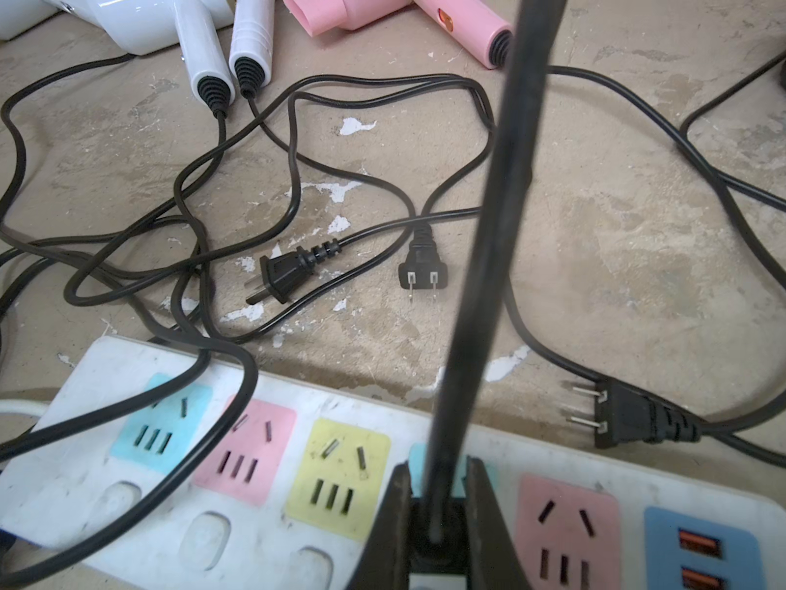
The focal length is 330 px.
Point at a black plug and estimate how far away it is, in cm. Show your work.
Location: (423, 271)
Endpoints: (399, 265), (437, 254)
Span in the image = √((437 - 399)² + (265 - 254)²) = 40 px
Physical span ≈ 2.3 cm
Depth = focal length × physical span / span in the image = 330 × 2.3 / 40 = 19.0 cm
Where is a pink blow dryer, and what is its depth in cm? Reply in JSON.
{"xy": [472, 23], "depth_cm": 27.7}
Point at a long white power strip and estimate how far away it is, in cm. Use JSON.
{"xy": [266, 521], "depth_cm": 12.3}
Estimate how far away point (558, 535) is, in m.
0.114
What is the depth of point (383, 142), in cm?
26.2
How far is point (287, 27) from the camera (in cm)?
36.2
